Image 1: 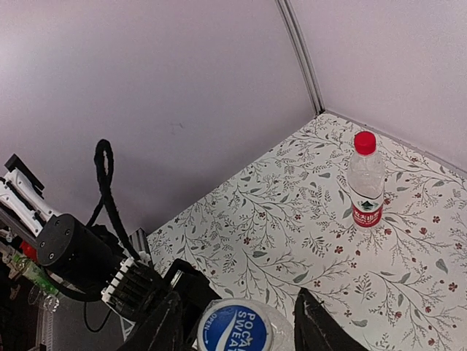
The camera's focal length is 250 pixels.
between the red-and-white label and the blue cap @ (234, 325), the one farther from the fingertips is the red-and-white label.
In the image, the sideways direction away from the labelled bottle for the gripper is left.
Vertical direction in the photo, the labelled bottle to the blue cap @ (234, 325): down.
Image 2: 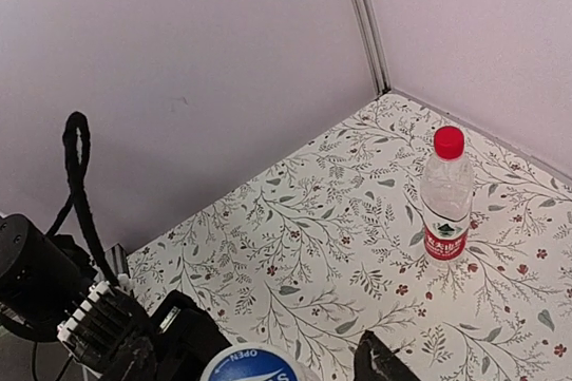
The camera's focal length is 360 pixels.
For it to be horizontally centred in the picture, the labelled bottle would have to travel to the left.
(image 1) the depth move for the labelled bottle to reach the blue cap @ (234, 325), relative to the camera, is closer
